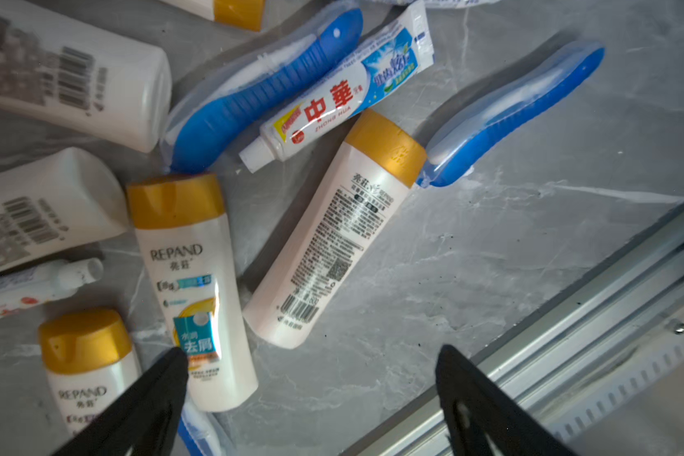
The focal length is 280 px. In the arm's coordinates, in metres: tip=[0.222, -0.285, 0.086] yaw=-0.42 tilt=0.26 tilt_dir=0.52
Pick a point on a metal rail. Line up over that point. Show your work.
Metal rail: pixel (568, 347)
Where the gripper would land: (299, 288)
Gap right in the picture ≈ 0.216 m
Gap up in the picture ≈ -0.086 m
Picture right, in the arm's axes = (cos(yaw), sin(yaw)) = (cos(-0.42), sin(-0.42)) = (0.913, -0.408)
Picture up, in the arm's axes = (-sin(yaw), cos(yaw)) = (0.408, 0.913)
Move = gap right × picture right + gap up × picture up = 0.216 × (0.913, -0.408) + (-0.086) × (0.408, 0.913) = (0.162, -0.167) m
Goal = tip + move = (0.222, -0.285) + (0.162, -0.167) = (0.384, -0.452) m
Length of the move = √(0.162² + (-0.167)²) = 0.233 m
Lined up before the move (within 0.02 m)? 0.233 ≥ 0.02, so no
